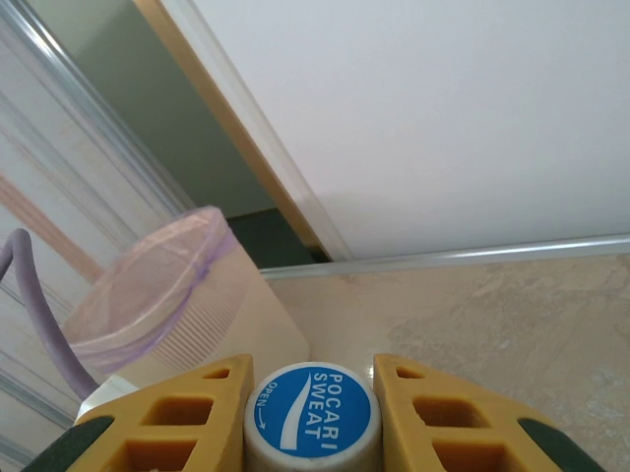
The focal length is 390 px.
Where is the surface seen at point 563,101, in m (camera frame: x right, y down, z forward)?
(0.340, -0.179, 0.520)

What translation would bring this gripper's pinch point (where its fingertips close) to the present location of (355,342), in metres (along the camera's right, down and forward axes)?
(0.073, 0.152, 0.564)

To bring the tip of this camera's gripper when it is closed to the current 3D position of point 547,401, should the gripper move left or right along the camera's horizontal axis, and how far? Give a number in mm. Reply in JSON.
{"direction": "right", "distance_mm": 268}

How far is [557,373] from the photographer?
0.457m

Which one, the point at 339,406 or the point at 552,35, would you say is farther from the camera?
the point at 552,35

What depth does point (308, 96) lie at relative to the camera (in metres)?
0.687

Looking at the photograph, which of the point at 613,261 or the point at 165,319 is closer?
the point at 165,319

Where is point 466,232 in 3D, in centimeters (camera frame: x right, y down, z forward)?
(29.5, -0.2, 74.3)

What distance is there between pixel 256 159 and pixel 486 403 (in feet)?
2.706

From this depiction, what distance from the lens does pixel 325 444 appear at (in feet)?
0.215

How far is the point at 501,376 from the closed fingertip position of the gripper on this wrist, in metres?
0.485

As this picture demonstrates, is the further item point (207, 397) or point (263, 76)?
point (263, 76)

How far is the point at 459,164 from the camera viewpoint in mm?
650

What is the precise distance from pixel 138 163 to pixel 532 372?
2.730 feet

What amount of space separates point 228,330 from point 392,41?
470mm

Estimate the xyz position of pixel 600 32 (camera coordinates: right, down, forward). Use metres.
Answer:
(0.342, -0.238, 0.457)

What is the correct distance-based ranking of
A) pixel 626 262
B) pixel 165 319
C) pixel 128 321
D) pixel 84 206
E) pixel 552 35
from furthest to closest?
pixel 84 206, pixel 128 321, pixel 626 262, pixel 552 35, pixel 165 319

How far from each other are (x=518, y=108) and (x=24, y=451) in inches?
38.01

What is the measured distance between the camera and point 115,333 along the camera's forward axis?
1.415ft

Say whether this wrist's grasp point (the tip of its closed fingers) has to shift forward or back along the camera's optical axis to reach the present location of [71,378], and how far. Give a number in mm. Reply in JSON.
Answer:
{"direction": "forward", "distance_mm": 44}

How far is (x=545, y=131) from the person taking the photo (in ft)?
1.819

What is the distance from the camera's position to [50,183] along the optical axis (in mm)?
737

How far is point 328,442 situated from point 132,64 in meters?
2.766

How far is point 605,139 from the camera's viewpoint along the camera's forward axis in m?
0.528

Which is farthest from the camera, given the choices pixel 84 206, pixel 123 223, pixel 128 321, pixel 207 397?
pixel 123 223

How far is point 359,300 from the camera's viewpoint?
73.3 centimetres

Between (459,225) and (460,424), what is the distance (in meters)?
0.716
